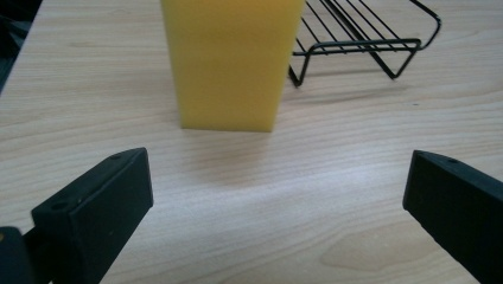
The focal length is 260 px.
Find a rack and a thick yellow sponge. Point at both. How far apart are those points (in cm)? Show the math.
Rack: pixel (346, 17), depth ≈ 32.9 cm
Thick yellow sponge: pixel (231, 36), depth ≈ 13.2 cm
Gap in the image plane ≈ 17.1 cm
Depth gap = 32.9 - 13.2 = 19.7 cm
Distance = √(gap in the image plane² + depth gap²) = √(17.1² + 19.7²) = 26.1 cm
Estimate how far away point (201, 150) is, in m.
0.182
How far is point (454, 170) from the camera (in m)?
0.074
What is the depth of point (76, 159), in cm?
16.7
